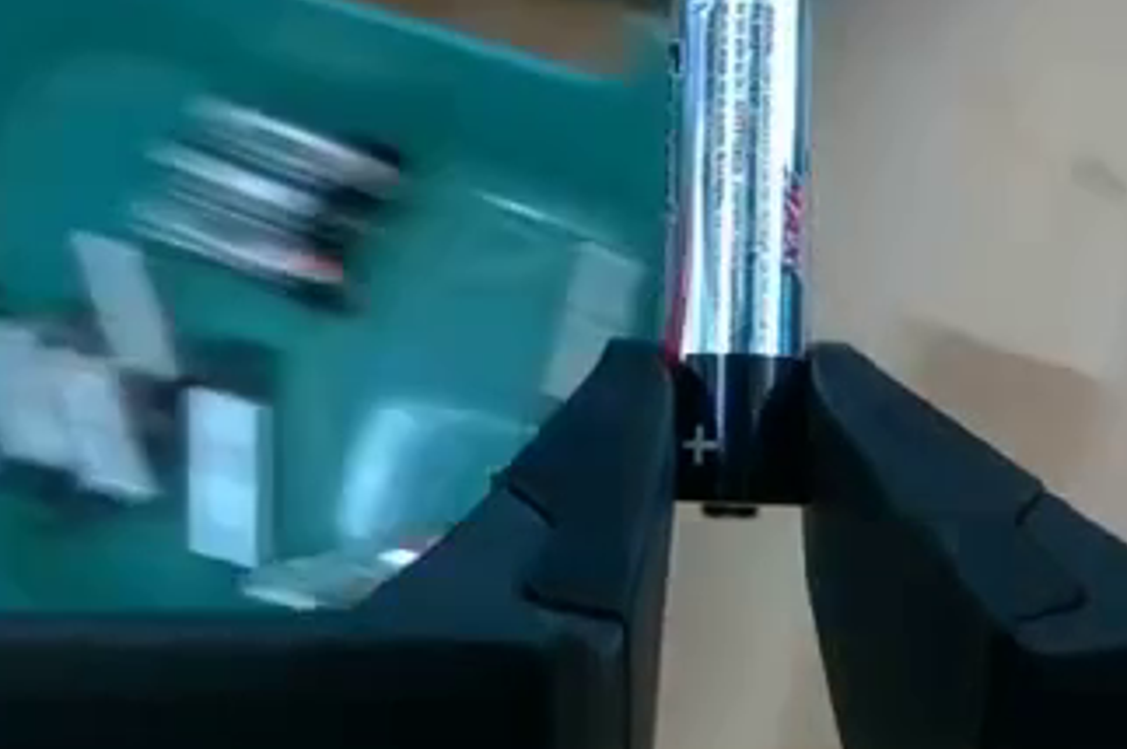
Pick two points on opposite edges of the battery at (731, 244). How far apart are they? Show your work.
Physical span: about 1.2 cm
Endpoints: (670, 244), (803, 245)
Apparent span = sqrt((803 - 670)^2 + (245 - 244)^2) = 133 px
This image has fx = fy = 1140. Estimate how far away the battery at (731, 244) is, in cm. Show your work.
Depth = focal length * physical span / apparent span = 1140 * 1.2 / 133 = 10.3 cm
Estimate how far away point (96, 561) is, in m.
0.246
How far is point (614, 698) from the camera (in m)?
0.060
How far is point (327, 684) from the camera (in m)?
0.035
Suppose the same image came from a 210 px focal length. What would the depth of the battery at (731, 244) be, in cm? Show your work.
Depth = focal length * physical span / apparent span = 210 * 1.2 / 133 = 1.9 cm
